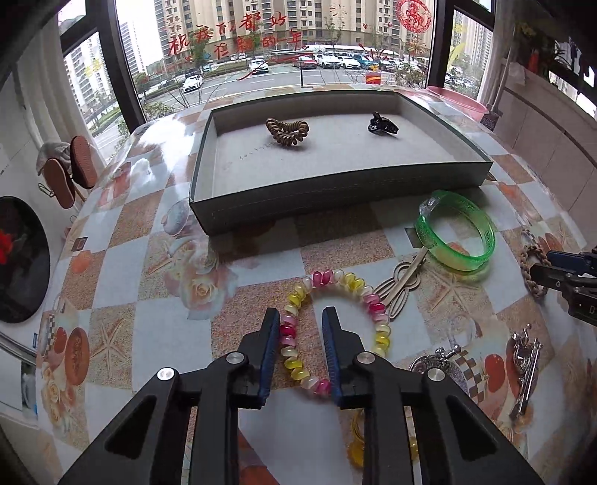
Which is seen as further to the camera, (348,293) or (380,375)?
(348,293)

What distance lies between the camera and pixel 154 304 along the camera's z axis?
0.449 feet

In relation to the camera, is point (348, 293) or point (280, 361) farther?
point (348, 293)

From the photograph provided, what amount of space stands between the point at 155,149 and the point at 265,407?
1.210 feet

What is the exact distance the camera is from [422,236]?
150 millimetres

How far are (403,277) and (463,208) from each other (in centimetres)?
10.0

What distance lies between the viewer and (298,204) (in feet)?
0.54

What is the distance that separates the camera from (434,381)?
6.0 cm

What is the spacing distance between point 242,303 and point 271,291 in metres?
0.02

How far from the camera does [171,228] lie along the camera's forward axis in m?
0.18

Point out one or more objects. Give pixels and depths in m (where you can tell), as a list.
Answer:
- bronze hair clip (401, 283): 0.137 m
- grey tray (336, 197): 0.166 m
- green bangle (456, 233)
- pink-and-yellow coil bracelet (377, 308)
- counter (179, 268): 0.153 m
- brown spiral hair tie (287, 128)

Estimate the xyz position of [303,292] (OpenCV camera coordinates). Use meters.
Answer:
(0.001, 0.022, 0.136)

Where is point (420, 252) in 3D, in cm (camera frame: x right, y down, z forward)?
(8.3, -0.2, 14.4)

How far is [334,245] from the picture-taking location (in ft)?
0.52

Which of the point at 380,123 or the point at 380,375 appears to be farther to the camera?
the point at 380,123

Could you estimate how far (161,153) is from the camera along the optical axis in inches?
10.42

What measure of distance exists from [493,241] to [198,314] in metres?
0.22

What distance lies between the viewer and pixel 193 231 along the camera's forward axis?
0.17m
